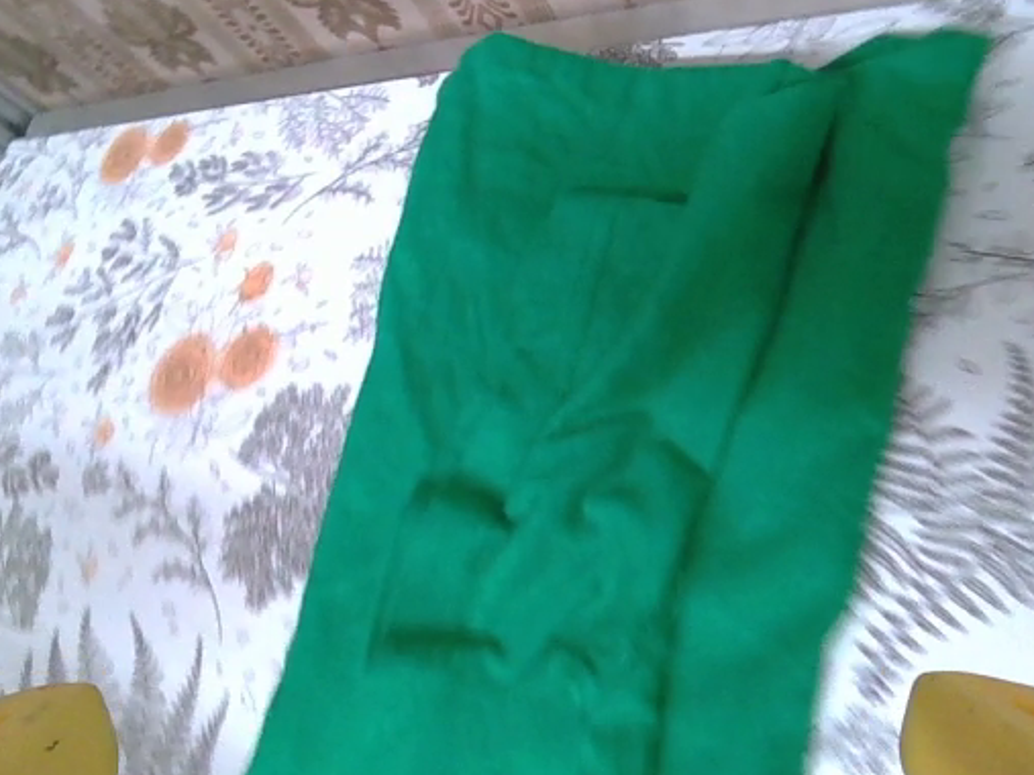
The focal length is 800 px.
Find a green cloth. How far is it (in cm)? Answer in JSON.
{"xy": [590, 545], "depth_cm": 22.3}
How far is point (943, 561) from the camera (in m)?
0.20
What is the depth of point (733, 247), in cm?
22.6
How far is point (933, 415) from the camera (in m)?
0.21
